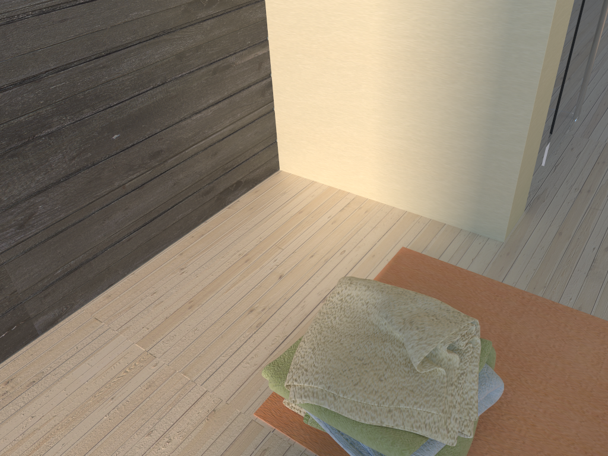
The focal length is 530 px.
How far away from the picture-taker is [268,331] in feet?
4.51

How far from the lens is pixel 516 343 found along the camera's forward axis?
4.26 ft

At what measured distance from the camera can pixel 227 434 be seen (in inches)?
44.8

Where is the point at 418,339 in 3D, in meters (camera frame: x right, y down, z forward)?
(0.23, 0.22, 1.05)

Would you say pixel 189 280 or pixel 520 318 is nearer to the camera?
pixel 520 318

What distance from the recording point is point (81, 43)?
124 centimetres

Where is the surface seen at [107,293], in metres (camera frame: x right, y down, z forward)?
(-0.57, 0.19, 1.53)

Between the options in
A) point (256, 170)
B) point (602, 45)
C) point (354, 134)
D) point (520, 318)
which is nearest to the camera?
point (520, 318)

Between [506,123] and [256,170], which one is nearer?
[506,123]

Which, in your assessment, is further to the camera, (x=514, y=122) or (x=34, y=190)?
(x=514, y=122)

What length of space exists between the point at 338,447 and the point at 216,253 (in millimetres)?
758

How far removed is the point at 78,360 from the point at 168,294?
0.96ft

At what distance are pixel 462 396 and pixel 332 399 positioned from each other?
251 millimetres

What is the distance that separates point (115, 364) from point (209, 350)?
23 cm

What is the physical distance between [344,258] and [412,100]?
1.69 ft

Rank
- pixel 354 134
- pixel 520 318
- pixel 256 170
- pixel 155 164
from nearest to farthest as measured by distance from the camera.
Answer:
pixel 520 318
pixel 155 164
pixel 354 134
pixel 256 170

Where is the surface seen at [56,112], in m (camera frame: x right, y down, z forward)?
(-0.58, -0.27, 1.24)

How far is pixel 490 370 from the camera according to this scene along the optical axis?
1.11 m

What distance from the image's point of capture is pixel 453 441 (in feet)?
3.14

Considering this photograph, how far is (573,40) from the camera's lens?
1.69 meters

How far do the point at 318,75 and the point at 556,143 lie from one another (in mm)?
990

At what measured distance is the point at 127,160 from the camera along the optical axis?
4.77 ft

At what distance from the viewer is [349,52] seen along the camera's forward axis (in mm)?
1611
